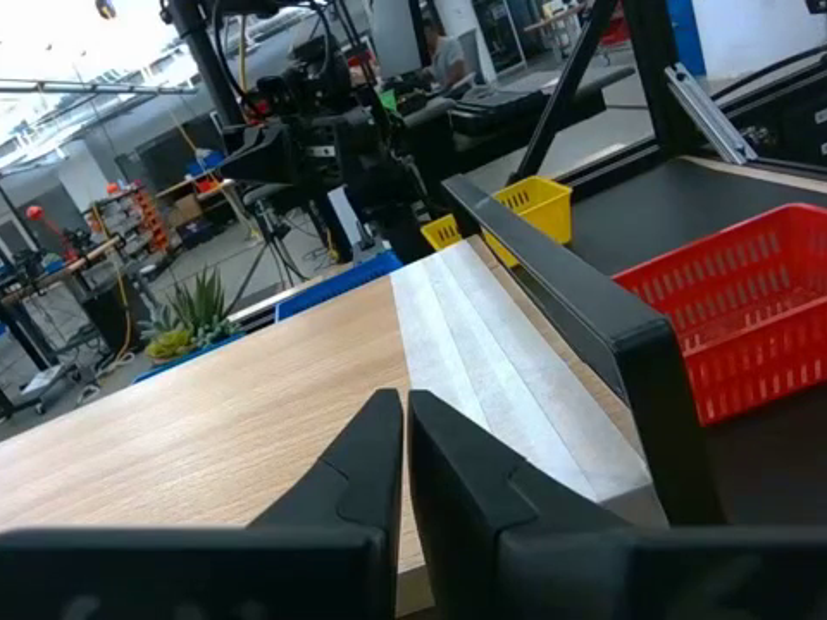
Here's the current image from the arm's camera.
Should you shift left or right to be lined up with the red basket seen at (774,293)? right
Robot, how far forward along the gripper's axis is the red basket seen at (774,293) from your fingertips? 298 mm
